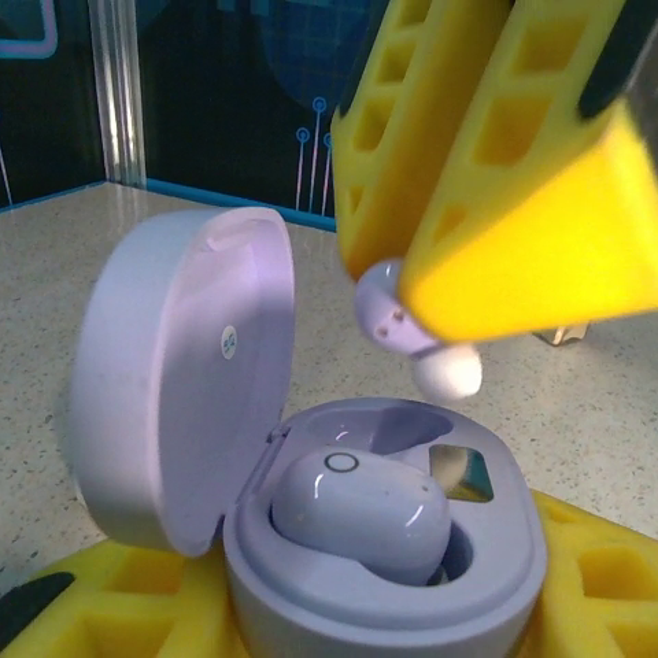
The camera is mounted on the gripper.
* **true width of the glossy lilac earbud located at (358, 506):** 1.2 centimeters
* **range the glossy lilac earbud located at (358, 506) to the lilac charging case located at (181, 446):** 2.0 centimeters
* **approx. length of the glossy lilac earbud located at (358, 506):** 2.0 centimeters
